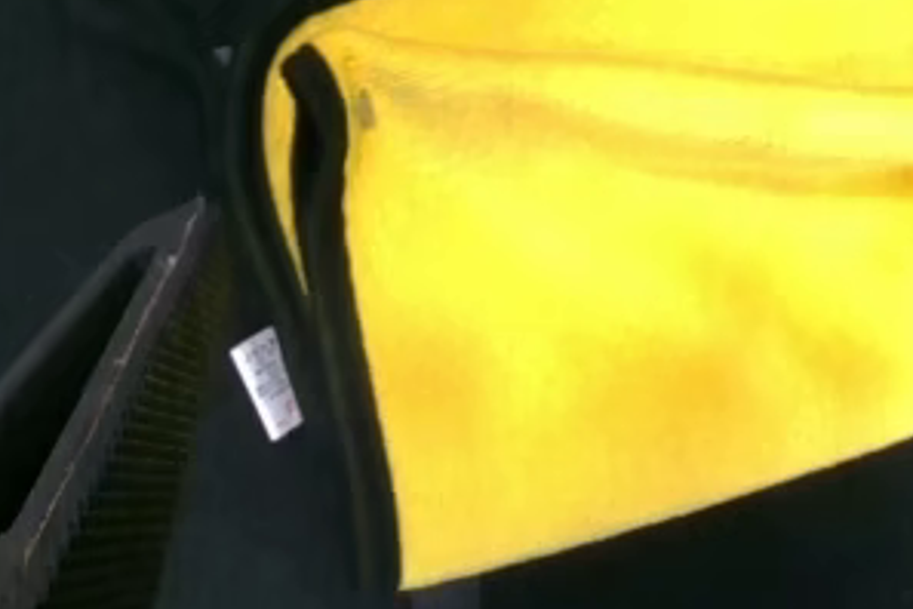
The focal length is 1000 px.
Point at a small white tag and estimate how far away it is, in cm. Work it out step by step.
Pixel: (256, 355)
Opposite edges: (249, 336), (291, 428)
Apparent size = √((291 − 249)² + (428 − 336)²) = 101 px
Actual size ≈ 2.4 cm
Depth = focal length × actual size ÷ apparent size = 1000 × 2.4 ÷ 101 = 23.8 cm
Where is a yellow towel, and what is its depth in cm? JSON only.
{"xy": [665, 136], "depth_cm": 22.1}
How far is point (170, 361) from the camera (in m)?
0.11
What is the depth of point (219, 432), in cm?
23.4
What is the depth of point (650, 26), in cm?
24.1
